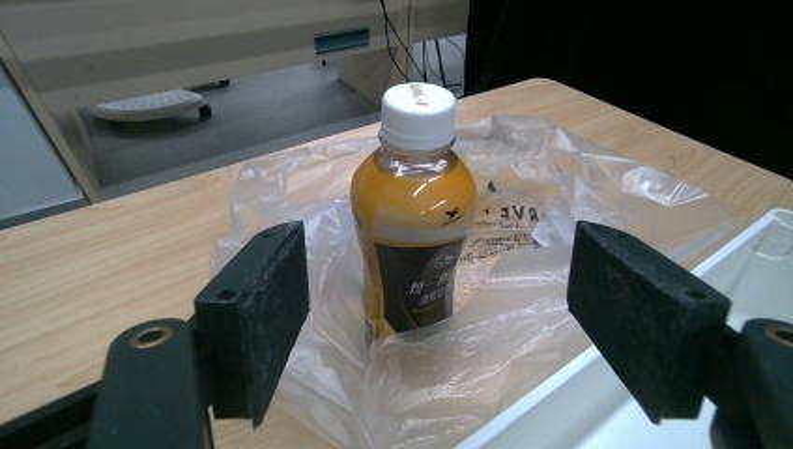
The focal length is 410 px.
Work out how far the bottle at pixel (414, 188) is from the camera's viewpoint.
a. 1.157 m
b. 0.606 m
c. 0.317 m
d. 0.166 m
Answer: d
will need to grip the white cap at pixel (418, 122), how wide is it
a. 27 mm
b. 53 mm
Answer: a
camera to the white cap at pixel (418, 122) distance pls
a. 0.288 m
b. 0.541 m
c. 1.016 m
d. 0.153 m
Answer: d
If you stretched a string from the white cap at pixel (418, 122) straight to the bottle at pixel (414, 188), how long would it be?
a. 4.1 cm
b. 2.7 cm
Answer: b
